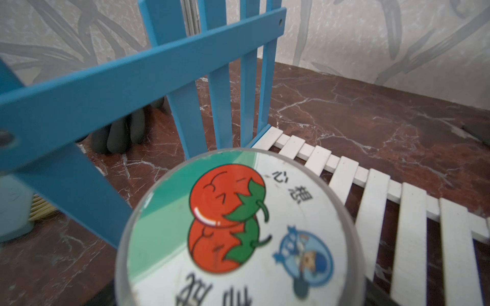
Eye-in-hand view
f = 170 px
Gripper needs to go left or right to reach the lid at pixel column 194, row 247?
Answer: Left
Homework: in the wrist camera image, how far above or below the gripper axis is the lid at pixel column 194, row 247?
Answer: Up: 0.037 metres
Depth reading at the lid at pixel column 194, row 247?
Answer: 0.056 metres
